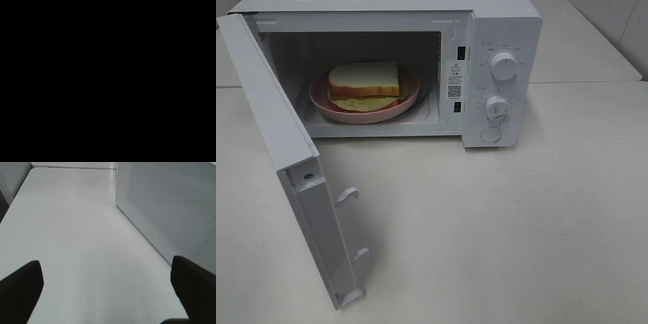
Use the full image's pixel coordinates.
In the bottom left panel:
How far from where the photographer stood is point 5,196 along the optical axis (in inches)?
22.41

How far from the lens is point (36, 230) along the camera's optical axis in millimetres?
473

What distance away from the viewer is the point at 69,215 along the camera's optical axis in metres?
0.515

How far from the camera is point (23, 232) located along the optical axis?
0.464 metres

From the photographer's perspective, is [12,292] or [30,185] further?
[30,185]

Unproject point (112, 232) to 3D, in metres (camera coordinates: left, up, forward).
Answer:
(-0.016, 0.008, 0.474)

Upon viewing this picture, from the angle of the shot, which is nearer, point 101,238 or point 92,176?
point 101,238

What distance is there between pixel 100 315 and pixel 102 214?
0.292m

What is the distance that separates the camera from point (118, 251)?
432mm

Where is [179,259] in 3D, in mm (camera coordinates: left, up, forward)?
(-47, -16, 111)

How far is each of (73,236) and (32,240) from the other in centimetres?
10.8

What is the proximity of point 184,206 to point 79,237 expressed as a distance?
0.271 metres

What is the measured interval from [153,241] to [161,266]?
6.6cm

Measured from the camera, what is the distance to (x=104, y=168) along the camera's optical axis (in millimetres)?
700

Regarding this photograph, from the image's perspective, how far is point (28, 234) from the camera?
46.2 centimetres

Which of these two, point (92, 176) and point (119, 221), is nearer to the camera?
point (119, 221)

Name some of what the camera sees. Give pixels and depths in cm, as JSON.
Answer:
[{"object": "perforated panel", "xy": [168, 212], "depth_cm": 34.8}]

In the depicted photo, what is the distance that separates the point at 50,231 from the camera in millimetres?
470
